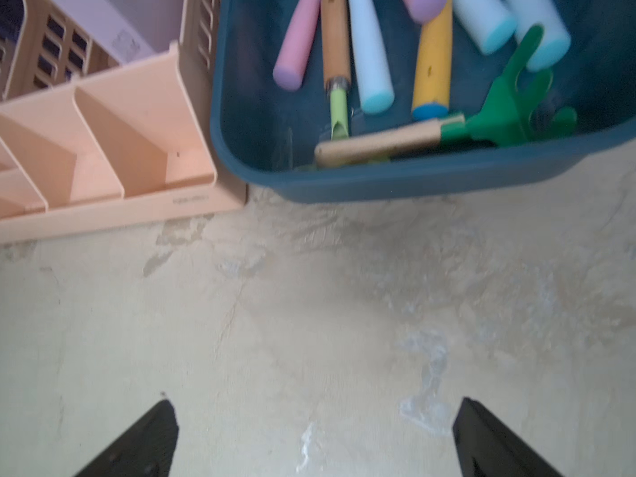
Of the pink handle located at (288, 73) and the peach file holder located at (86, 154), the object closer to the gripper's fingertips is the pink handle.
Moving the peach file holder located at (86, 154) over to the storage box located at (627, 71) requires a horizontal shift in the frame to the right.
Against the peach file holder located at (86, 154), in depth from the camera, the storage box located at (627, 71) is closer.
